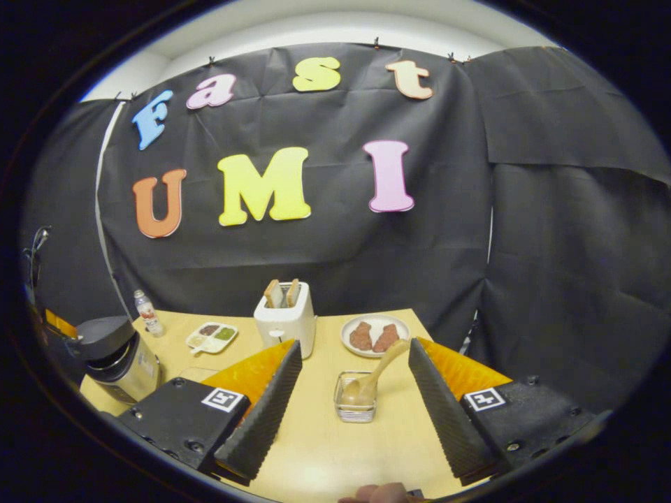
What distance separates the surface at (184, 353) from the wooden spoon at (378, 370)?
The distance is about 60.0cm.
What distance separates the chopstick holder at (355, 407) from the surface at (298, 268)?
The distance is about 63.9cm.
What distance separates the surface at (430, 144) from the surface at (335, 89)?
The distance is about 49.4cm.
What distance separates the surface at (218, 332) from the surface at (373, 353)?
The distance is about 51.3cm.
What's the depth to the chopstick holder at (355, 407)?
The chopstick holder at (355, 407) sits about 32.2cm away.
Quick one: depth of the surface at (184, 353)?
52.6cm from the camera.
